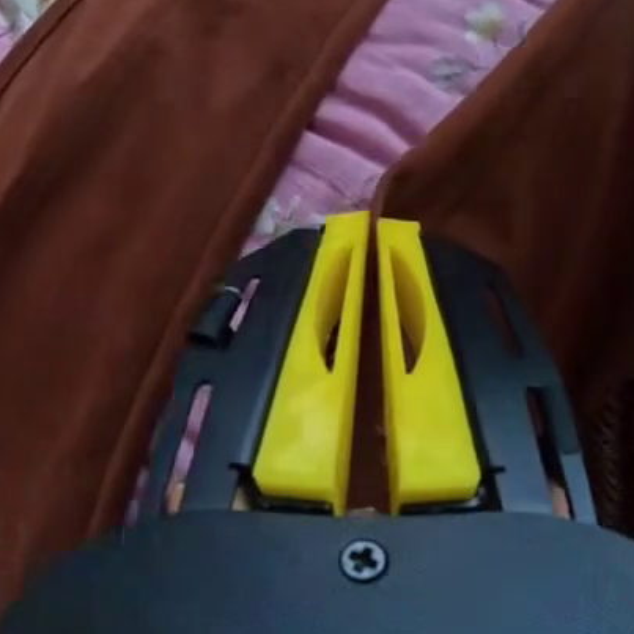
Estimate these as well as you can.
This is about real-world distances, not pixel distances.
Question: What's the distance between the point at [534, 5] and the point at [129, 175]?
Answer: It comes to 33.3cm.

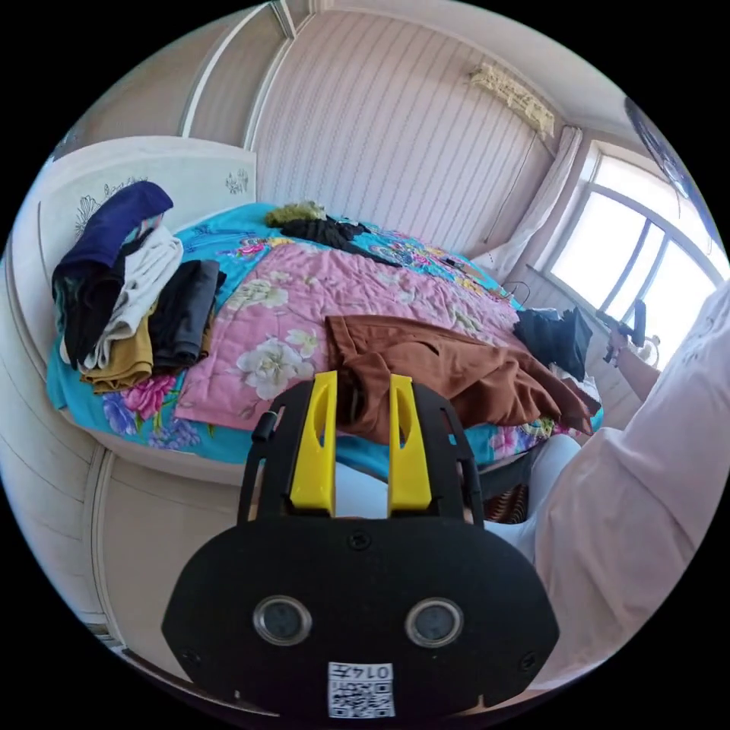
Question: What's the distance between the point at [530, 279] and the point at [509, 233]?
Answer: It comes to 70.1cm.

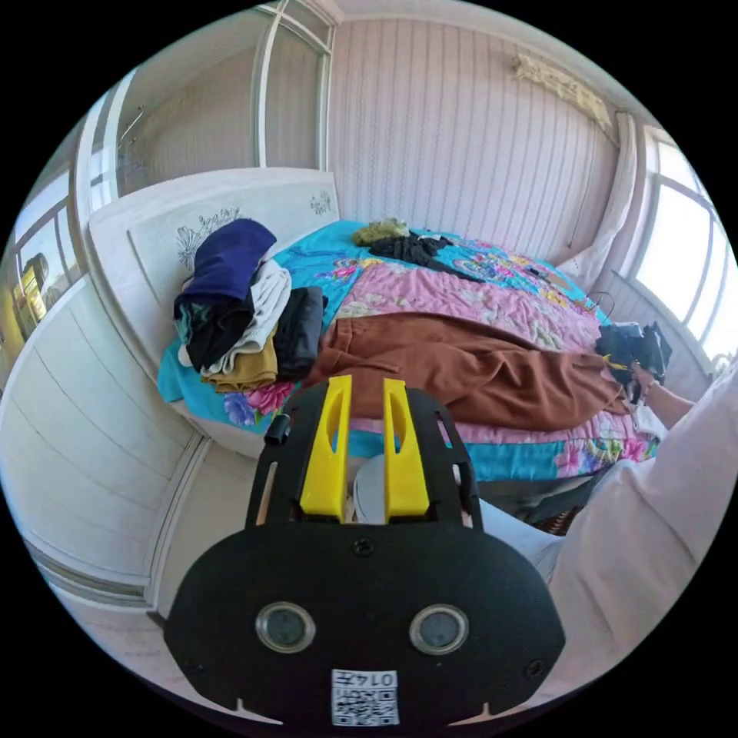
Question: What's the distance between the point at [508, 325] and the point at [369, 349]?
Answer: It comes to 64.4cm.

